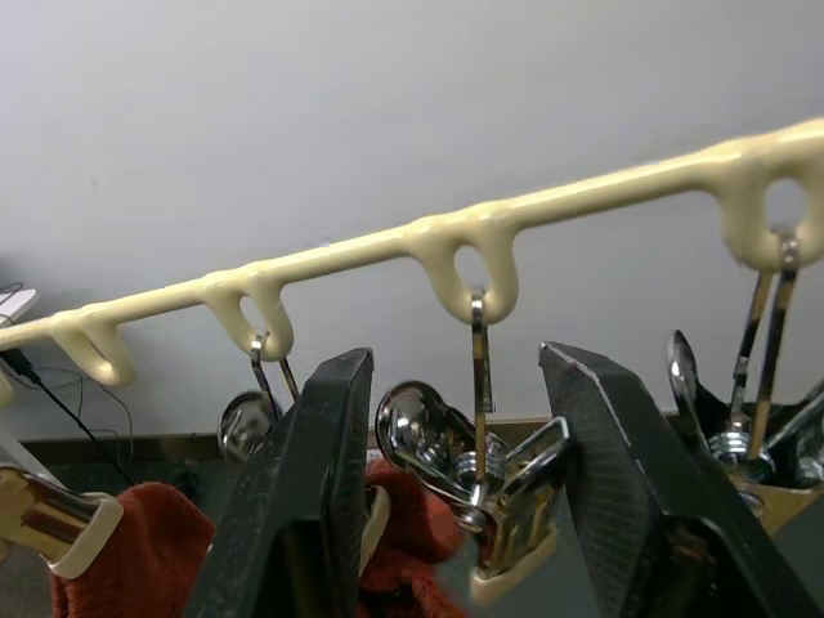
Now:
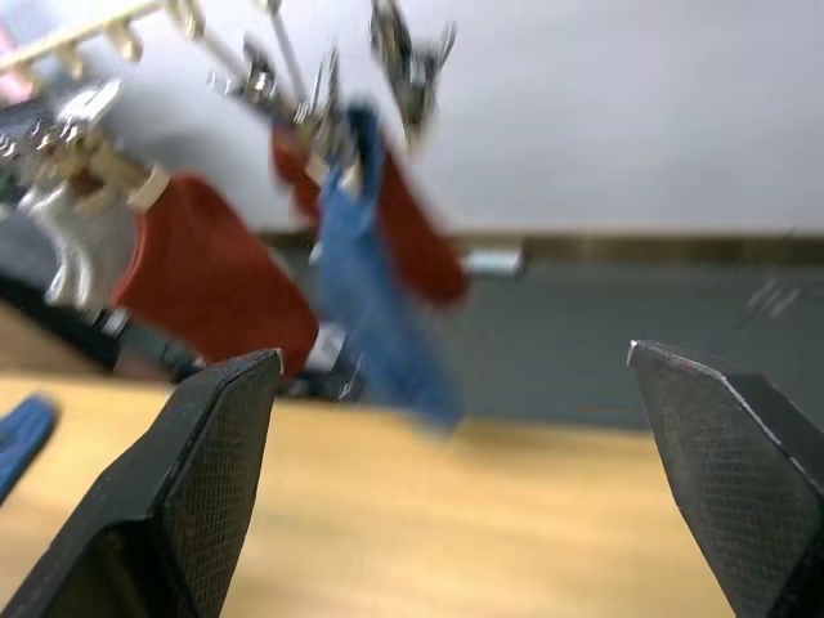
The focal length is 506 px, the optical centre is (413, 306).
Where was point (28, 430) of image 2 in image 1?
out of view
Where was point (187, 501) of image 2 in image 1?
on the gripper
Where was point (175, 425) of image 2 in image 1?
on the gripper
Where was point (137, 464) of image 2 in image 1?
on the gripper
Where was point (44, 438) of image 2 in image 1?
out of view
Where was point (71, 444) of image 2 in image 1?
out of view
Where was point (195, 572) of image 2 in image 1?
on the gripper
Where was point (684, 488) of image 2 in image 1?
on the gripper
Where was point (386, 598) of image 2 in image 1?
out of view
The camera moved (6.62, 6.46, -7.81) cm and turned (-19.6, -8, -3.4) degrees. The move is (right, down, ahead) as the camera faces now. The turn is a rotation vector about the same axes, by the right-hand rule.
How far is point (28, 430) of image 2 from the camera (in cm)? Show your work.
Same point in image 1: out of view, so can't triangulate
Depth by eye ≈ 45.6 cm
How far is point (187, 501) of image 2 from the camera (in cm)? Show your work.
Same point in image 1: it moves with the camera, so can't triangulate
Depth by eye ≈ 6.3 cm
